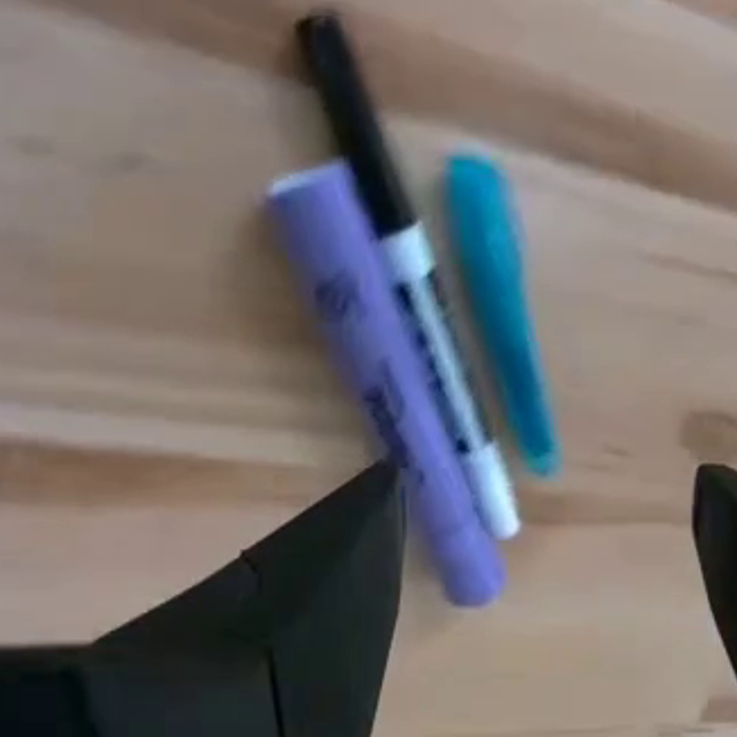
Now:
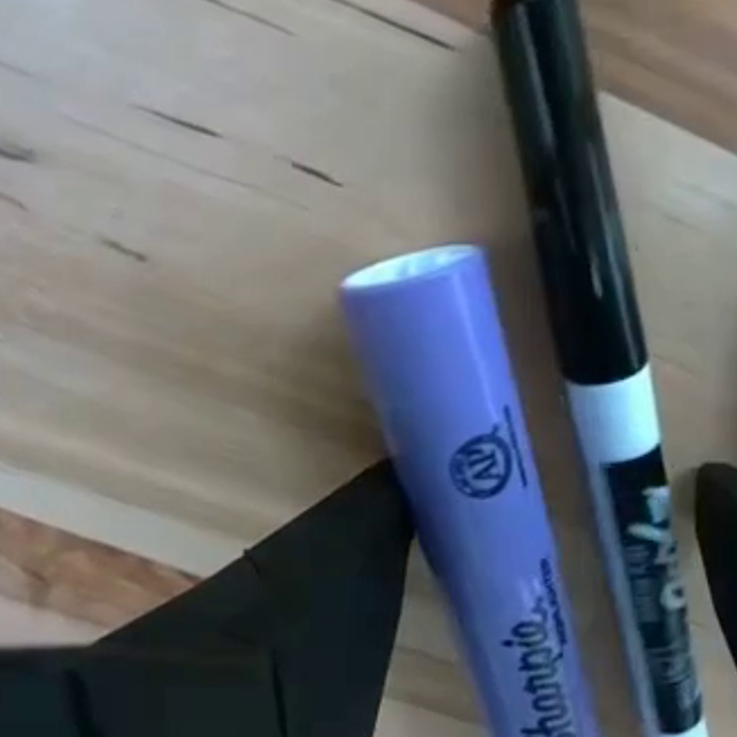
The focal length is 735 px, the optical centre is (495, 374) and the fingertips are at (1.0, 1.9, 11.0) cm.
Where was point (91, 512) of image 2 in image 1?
[39, 421]
